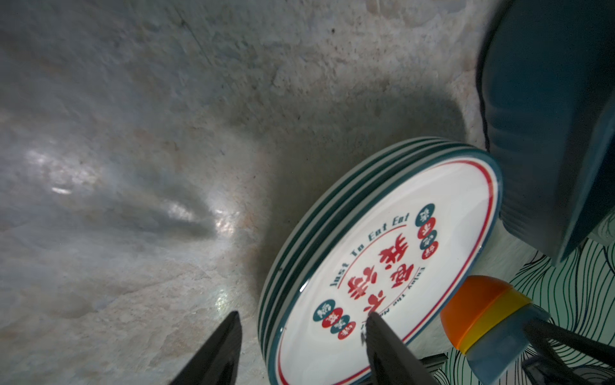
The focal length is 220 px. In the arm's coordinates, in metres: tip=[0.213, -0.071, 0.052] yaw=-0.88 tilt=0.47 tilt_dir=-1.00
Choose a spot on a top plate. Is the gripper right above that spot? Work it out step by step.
Top plate: at (383, 253)
Where the gripper would land: (293, 308)
Error right in the picture ≈ 0.078 m
Error up in the picture ≈ -0.016 m (measured in the arm's xy plane; from this camera angle, the point appears above the landing spot)
Picture right, in the arm's axes = (cos(yaw), sin(yaw)) = (cos(-0.88), sin(-0.88)) = (0.637, -0.771)
Picture up, in the arm's axes = (-sin(yaw), cos(yaw)) = (0.771, 0.637)
Move = error right × picture right + error up × picture up = 0.078 × (0.637, -0.771) + (-0.016) × (0.771, 0.637) = (0.037, -0.070) m
Target = tip + move = (0.213, -0.071) + (0.037, -0.070) = (0.250, -0.141) m
Length of the move = √(0.037² + (-0.070)²) = 0.079 m
Lined up (within 0.02 m)? 0.079 ≥ 0.02, so no
